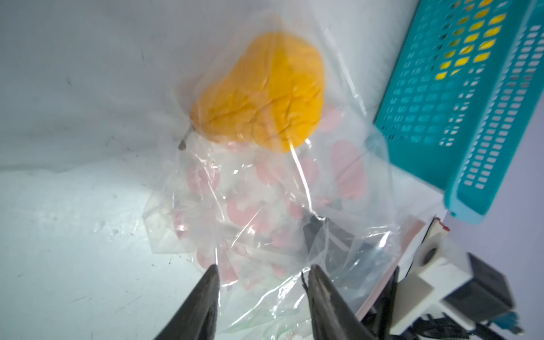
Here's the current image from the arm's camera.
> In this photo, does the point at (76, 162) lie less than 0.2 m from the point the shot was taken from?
Yes
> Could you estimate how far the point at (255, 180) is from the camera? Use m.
Roughly 0.174 m
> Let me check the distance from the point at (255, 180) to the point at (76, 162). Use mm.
Roughly 118 mm
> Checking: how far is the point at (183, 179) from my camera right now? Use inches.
Roughly 5.6 in
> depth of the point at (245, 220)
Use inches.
Roughly 7.1 in
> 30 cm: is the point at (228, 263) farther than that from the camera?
No
